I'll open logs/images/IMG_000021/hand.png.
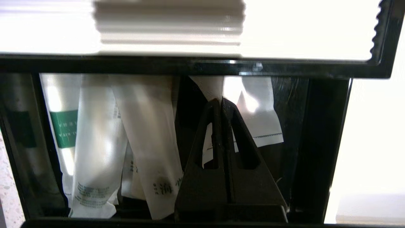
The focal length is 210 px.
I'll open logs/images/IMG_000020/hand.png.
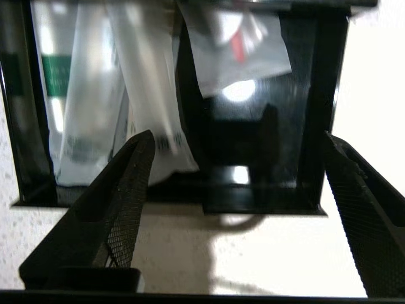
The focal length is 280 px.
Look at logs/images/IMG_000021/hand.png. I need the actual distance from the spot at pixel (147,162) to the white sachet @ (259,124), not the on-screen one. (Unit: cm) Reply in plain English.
8.6 cm or so.
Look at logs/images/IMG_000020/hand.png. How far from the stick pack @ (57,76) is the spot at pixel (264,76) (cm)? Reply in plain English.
The distance is about 14.3 cm.
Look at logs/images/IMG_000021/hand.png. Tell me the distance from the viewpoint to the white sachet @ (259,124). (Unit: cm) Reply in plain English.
Somewhere near 15.2 cm.
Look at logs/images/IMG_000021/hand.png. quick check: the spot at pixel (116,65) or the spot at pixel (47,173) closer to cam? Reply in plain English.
The spot at pixel (116,65) is nearer the lens.
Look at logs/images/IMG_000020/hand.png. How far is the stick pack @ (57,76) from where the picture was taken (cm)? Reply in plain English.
Approximately 18.7 cm.
